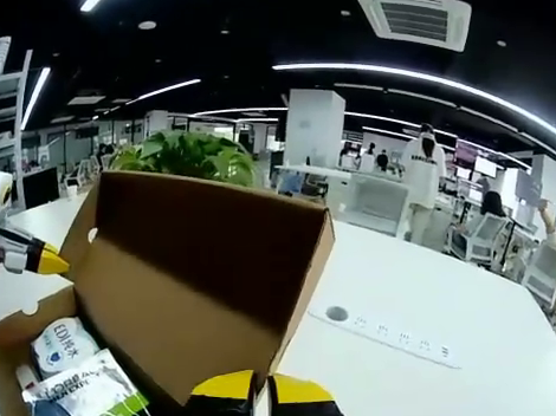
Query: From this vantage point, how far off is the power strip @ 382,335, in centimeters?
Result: About 35 centimeters.
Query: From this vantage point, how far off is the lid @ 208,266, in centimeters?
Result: About 17 centimeters.
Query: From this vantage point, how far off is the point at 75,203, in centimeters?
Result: About 101 centimeters.
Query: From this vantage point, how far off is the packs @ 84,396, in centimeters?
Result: About 12 centimeters.
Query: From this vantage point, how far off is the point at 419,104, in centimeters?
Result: About 472 centimeters.
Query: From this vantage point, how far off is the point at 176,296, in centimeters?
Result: About 18 centimeters.
